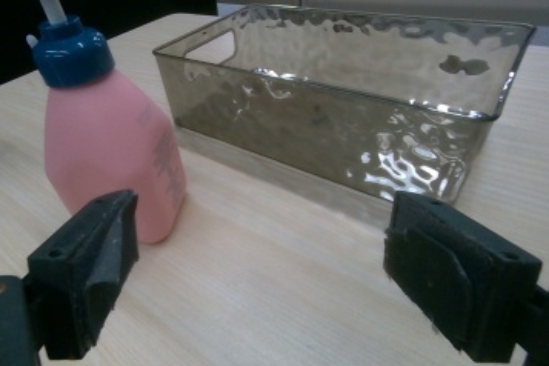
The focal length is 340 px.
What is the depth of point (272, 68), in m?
0.409
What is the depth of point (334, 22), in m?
0.333
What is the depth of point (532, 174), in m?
0.240
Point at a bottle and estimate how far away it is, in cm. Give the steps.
Position in the image: (111, 149)
Edge pixels: (44, 128), (162, 113)
Span in the image = √((162 − 44)² + (128 − 113)²) = 119 px
True span ≈ 6.6 cm
Distance = focal length × true span / span in the image = 340 × 6.6 / 119 = 18.9 cm
